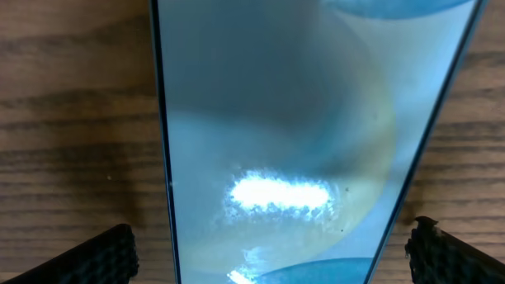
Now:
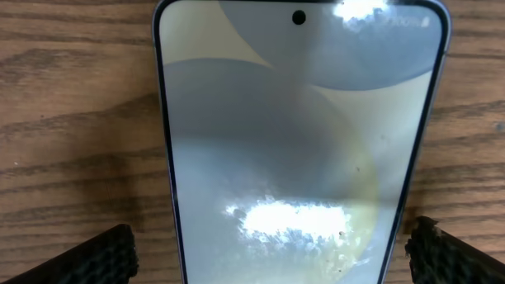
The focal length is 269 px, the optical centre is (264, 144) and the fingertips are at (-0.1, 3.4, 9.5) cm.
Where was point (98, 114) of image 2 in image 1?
[74, 38]
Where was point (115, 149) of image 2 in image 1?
[97, 84]
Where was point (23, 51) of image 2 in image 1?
out of view
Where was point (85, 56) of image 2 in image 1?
out of view
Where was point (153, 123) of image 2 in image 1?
[143, 54]
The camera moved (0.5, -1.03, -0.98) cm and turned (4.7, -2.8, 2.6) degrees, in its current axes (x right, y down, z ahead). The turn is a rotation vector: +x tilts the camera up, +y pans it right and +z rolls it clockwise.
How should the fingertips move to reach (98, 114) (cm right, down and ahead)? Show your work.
Same point in image 1: (74, 38)
Lens distortion: small
Corrected for the turn = (74, 38) rotated by (-4.7, 2.8, -2.6) degrees = (94, 73)
Parallax in y = 73 - 114 = -41 px
Pixels from centre = 73 - 144 = -71 px
Depth = (focal length * move down - pixels from centre * move ahead) / parallax = (269 * (-1.03) - (-71) * (-0.98)) / (-41) = (-277.07 - 69.58) / (-41) = -346.65 / (-41) = 8.5 cm
Right of the camera = (x - centre x) * depth / focal length = (98 - 264) * 8.5 / 269 = -5.2 cm
Down from the camera = (y - centre y) * depth / focal length = (114 - 144) * 8.5 / 269 = -0.9 cm
From the fingertips = (right, down, depth) - fingertips = (-5.2, -0.9, 8.5) - (-0.1, 3.4, 9.5) = (-5.1, -4.3, -1.0) cm
Between the fingers? no
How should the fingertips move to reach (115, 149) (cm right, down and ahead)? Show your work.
Same point in image 1: (97, 84)
Lens distortion: small
Corrected for the turn = (97, 84) rotated by (-4.7, 2.8, -2.6) degrees = (115, 115)
Parallax in y = 115 - 149 = -34 px
Pixels from centre = 115 - 144 = -29 px
Depth = (focal length * move down - pixels from centre * move ahead) / parallax = (269 * (-1.03) - (-29) * (-0.98)) / (-34) = (-277.07 - 28.42) / (-34) = -305.49 / (-34) = 9.0 cm
Right of the camera = (x - centre x) * depth / focal length = (115 - 264) * 9.0 / 269 = -5.0 cm
Down from the camera = (y - centre y) * depth / focal length = (149 - 144) * 9.0 / 269 = 0.2 cm
From the fingertips = (right, down, depth) - fingertips = (-5.0, 0.2, 9.0) - (-0.1, 3.4, 9.5) = (-4.9, -3.2, -0.5) cm
Between the fingers? no
